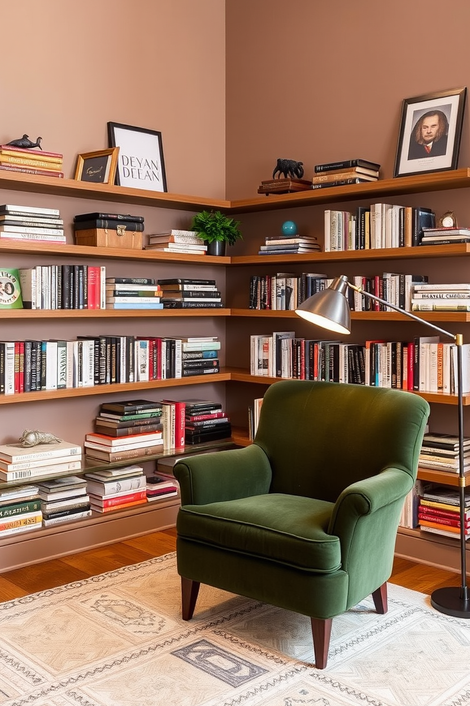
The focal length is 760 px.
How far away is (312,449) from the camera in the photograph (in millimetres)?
3260

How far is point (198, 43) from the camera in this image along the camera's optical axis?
461cm

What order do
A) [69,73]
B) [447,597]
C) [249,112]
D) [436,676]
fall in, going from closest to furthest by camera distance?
[436,676], [447,597], [69,73], [249,112]

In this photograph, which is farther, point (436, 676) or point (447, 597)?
point (447, 597)

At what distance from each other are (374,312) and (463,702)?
182 centimetres

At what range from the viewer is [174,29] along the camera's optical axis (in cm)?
446

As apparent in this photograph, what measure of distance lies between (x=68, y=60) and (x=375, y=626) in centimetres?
308

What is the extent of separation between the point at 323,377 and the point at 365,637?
1468 mm

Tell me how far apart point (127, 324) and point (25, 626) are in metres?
1.80

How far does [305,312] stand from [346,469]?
711 millimetres

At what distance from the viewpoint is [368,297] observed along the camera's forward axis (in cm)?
381

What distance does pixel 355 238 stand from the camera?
12.7 ft

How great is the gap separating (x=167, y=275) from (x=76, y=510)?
1472mm

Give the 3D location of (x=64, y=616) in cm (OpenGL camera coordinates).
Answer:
(-68, -105, -307)

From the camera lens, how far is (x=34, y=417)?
3879 mm

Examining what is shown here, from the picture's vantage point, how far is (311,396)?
3.33 meters

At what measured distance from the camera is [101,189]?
3.83 m

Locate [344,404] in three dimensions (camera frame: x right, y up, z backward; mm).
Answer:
(457, -213, -3212)

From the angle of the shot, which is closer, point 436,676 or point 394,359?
point 436,676

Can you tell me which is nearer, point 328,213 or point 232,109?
point 328,213

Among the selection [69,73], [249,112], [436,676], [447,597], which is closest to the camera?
[436,676]

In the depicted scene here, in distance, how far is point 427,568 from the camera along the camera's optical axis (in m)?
3.64

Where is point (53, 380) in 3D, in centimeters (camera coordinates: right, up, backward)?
(-88, -13, -369)
